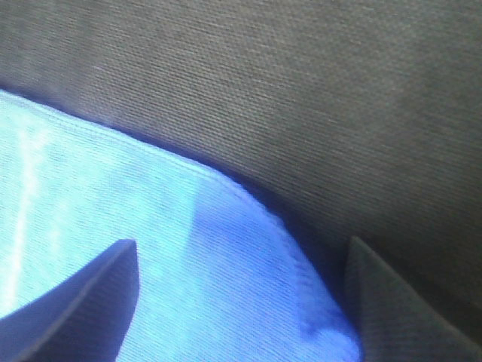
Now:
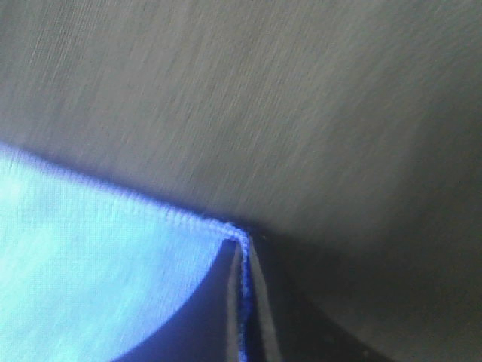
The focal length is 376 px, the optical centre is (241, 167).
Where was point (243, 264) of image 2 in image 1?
on the gripper
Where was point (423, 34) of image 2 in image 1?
out of view
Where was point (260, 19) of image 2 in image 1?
out of view
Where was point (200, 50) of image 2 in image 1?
out of view
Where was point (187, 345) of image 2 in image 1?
on the gripper
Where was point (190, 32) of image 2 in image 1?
out of view
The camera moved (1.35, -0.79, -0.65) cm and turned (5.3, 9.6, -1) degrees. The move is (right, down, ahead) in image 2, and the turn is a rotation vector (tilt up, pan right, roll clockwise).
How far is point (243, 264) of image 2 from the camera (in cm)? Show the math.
Match in image 1: it moves with the camera, so can't triangulate
Depth by eye ≈ 9.9 cm
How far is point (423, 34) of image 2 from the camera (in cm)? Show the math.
Match in image 1: out of view, so can't triangulate
Depth by eye ≈ 9.4 cm
